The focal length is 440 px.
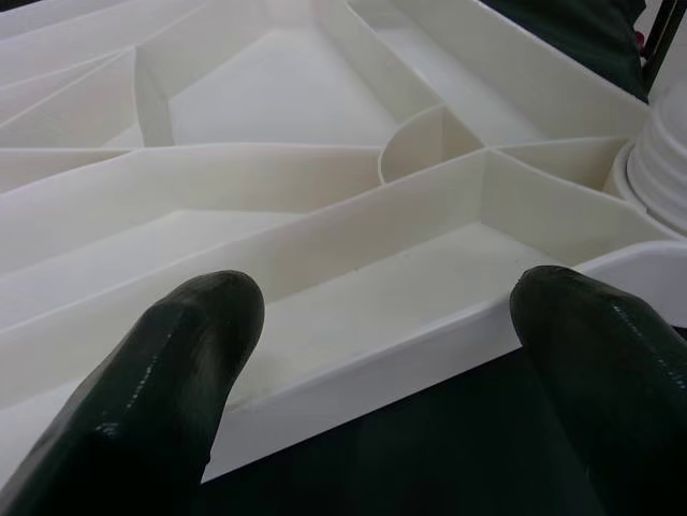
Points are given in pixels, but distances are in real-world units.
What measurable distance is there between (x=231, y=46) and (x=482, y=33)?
143 millimetres

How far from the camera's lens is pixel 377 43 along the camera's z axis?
21.6cm

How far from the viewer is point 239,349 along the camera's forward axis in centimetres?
8.6

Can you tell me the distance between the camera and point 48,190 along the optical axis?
15.9cm

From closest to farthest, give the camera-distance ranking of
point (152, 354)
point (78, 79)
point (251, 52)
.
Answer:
point (152, 354) → point (78, 79) → point (251, 52)

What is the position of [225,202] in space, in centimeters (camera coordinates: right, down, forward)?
(-4.8, -2.0, 17.2)

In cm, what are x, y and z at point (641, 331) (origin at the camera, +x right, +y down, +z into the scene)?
(4.4, 1.2, 6.5)

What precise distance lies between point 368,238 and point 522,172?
0.177 feet

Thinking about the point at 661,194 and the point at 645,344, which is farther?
the point at 661,194

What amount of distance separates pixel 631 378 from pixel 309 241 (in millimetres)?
95

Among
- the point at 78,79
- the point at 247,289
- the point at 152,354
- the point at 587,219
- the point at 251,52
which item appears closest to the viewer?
the point at 152,354

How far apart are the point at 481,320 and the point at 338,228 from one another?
0.056 m

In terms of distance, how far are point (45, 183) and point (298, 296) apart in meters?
0.103

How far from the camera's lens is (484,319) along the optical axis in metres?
0.102

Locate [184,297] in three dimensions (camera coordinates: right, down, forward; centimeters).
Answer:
(-2.8, 0.7, 7.5)

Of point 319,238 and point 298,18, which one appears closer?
point 319,238

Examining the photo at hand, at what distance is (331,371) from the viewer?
3.80 inches

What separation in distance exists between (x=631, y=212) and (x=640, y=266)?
18 millimetres

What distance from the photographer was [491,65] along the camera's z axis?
218mm

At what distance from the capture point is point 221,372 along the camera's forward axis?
0.249ft

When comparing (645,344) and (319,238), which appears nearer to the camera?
(645,344)

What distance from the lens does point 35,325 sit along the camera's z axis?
0.394 ft

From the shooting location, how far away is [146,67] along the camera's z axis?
224 mm
